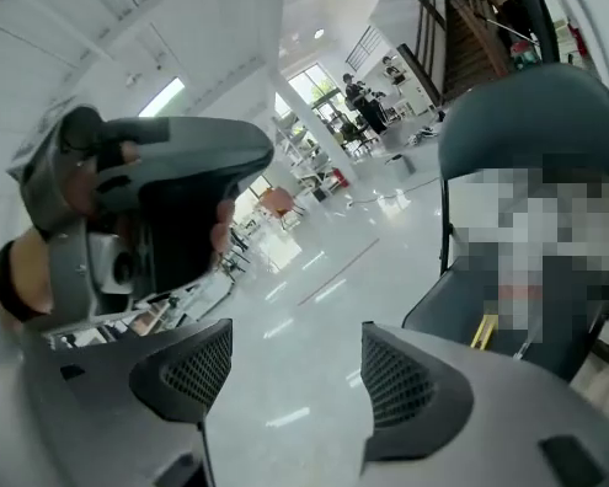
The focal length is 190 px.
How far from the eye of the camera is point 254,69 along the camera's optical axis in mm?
2285

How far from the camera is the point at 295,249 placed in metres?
2.777

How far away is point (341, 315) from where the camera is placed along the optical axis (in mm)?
1245

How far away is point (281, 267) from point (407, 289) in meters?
1.851

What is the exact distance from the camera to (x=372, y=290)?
122.4 cm

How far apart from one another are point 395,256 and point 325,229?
1381 millimetres

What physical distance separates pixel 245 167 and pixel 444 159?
0.516 metres

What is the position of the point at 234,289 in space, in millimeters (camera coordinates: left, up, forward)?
(1281, -863, 3230)

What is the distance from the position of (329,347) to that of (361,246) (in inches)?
37.78

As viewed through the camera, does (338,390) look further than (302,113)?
No

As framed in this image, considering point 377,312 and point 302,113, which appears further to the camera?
point 302,113

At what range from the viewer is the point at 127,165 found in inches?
3.09

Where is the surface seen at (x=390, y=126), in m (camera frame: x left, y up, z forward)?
(-2.082, 2.750, 3.682)

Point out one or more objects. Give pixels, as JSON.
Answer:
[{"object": "chair", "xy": [523, 127]}]

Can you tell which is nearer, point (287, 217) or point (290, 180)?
point (287, 217)

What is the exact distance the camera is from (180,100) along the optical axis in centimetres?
196.1

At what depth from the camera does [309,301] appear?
161.3cm

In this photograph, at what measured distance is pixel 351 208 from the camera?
255.9cm
